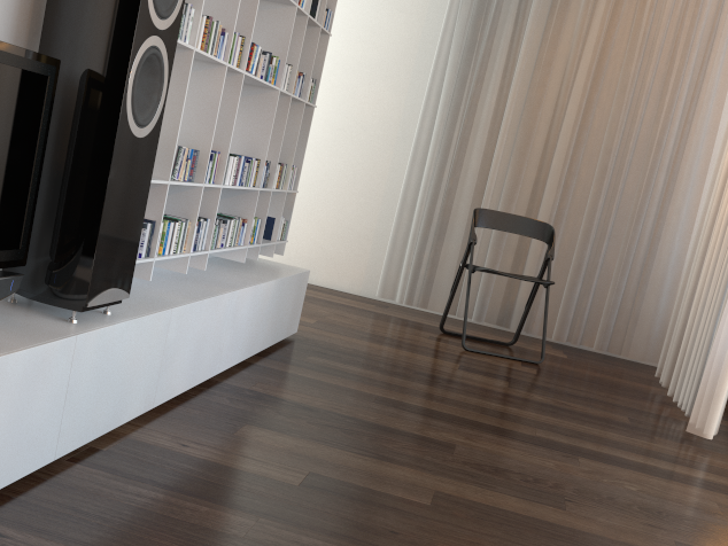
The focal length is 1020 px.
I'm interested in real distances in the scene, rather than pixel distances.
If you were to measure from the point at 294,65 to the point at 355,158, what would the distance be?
2770mm

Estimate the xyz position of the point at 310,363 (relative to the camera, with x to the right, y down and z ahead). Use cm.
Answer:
(-23, 38, 428)

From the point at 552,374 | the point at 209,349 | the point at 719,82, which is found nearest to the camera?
the point at 209,349

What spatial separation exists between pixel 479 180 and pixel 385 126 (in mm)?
825

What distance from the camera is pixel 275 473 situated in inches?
105

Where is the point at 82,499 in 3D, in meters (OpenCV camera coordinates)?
(-0.62, 0.50, 2.17)

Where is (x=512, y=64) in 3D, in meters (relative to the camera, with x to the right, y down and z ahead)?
(0.91, -1.28, 6.44)

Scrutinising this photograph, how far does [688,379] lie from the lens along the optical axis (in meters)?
4.95

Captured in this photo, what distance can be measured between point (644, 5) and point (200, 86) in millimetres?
3817

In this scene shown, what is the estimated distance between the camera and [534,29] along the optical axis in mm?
6386

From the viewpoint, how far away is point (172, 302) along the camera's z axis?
3.03 meters

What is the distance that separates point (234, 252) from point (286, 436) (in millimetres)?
1220

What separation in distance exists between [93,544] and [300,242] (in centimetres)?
517

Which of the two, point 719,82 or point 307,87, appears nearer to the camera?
point 307,87

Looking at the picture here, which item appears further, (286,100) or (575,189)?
(575,189)

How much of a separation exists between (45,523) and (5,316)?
0.55m

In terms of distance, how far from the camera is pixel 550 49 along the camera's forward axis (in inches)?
251

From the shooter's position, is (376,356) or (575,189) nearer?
(376,356)

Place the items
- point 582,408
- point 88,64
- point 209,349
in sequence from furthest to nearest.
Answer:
point 582,408 → point 209,349 → point 88,64

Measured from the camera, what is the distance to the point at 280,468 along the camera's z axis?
2728 millimetres

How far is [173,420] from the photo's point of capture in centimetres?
295

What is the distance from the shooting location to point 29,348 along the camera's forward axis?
6.75 feet

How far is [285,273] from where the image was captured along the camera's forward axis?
443 cm
